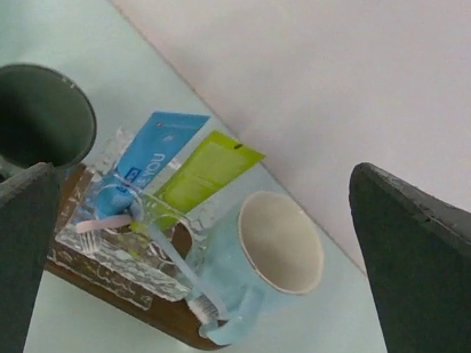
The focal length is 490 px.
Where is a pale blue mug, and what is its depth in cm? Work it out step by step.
Pixel: (269, 251)
Endpoints: (191, 304), (312, 222)
Size in pixels = sqrt((312 - 191)^2 + (304 - 222)^2) = 146 px
Actual size ≈ 11.7 cm
Depth = focal length * actual size / size in pixels = 490 * 11.7 / 146 = 39.3 cm
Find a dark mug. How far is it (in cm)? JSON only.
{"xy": [26, 128], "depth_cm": 40.8}
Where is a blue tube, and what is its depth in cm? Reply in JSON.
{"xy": [170, 128], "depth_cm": 33.6}
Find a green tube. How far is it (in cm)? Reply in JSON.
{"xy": [222, 159], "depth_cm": 35.5}
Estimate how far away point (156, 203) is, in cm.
37.2
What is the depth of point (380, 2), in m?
0.494
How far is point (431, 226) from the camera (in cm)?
9.6
